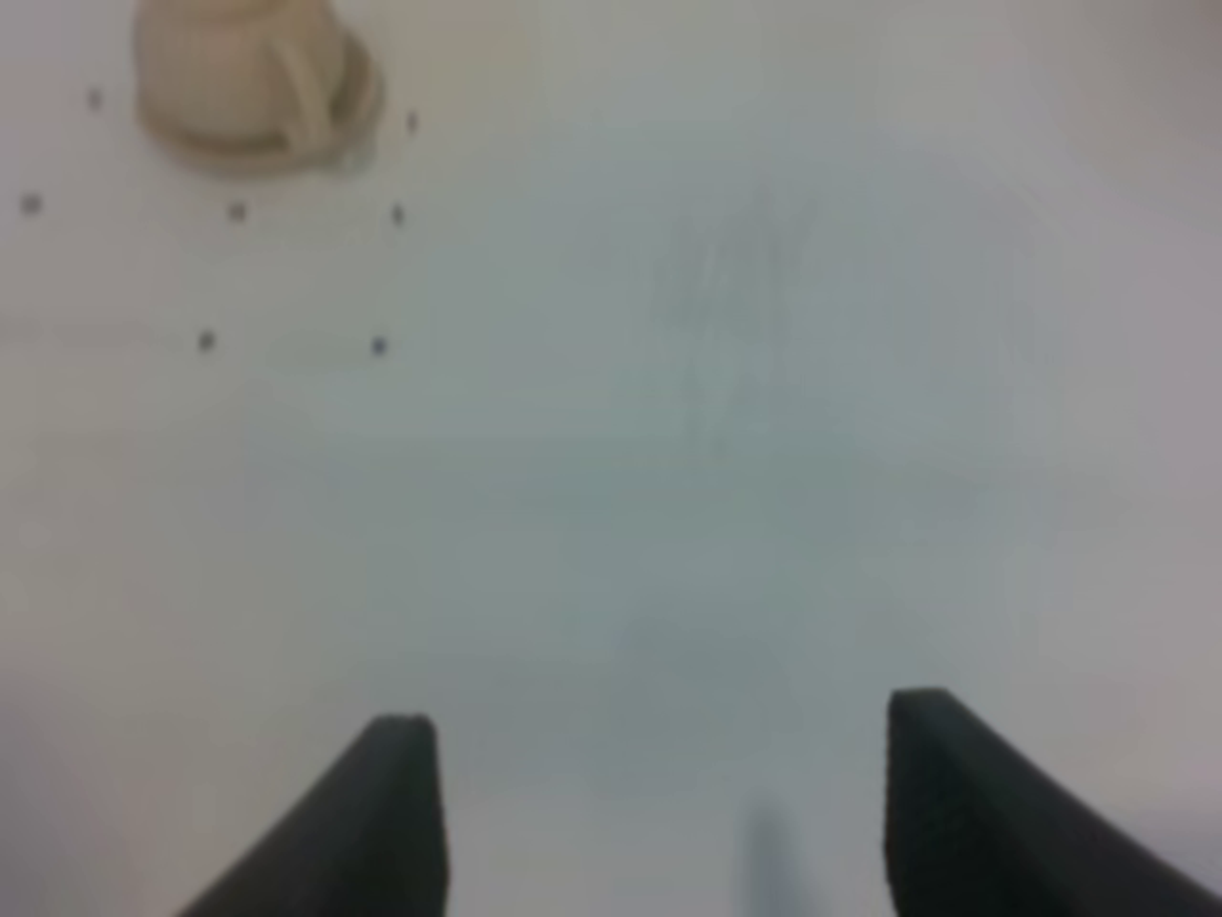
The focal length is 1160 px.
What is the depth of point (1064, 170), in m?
0.527
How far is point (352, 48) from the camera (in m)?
0.532
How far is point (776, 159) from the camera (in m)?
0.526
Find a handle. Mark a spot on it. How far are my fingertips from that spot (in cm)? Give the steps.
Where the fingertips would meet: pixel (639, 749), depth ~ 12.0 cm
Handle: pixel (308, 132), depth ~ 51.1 cm
Forward = object depth - fingertip depth = 51.1 - 12.0 = 39.1 cm
Right of the fingertips ~ -13.6 cm
Down from the fingertips ~ -17.3 cm
Total distance = sqrt(forward**2 + right**2 + down**2) = sqrt(39.1**2 + (-13.6)**2 + (-17.3)**2) = 44.9 cm
